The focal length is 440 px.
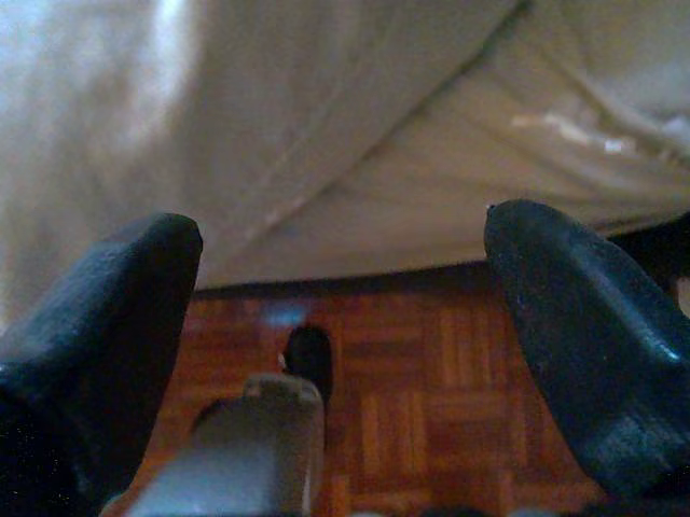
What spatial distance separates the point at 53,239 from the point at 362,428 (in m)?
0.61

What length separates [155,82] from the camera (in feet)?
0.42

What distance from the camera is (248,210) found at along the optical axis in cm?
16.5

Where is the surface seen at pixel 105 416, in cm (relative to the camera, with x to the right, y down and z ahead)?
(-3.4, 2.4, 6.2)

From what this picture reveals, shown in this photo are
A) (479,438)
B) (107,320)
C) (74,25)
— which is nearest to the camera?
(107,320)

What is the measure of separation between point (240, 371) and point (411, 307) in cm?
28.2

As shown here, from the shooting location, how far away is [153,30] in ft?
0.40

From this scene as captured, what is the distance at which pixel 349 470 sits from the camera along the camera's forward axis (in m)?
0.67

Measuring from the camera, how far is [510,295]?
0.297 ft

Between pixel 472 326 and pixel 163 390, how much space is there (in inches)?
25.40

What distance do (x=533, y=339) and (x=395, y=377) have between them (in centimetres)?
61.6

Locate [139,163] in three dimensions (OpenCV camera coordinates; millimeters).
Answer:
(-66, -29, 140)

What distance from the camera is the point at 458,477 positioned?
664mm

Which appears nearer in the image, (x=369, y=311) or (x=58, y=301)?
(x=58, y=301)

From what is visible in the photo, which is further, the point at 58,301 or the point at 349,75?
the point at 349,75

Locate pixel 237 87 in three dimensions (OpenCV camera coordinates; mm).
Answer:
(-33, -53, 137)

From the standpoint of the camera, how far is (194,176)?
0.499 ft

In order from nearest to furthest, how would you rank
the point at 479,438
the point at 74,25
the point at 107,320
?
the point at 107,320 → the point at 74,25 → the point at 479,438

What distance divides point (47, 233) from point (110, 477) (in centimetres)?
11.1

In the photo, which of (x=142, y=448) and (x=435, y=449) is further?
(x=435, y=449)

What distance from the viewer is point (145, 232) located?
0.253ft

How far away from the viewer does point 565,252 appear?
71 mm
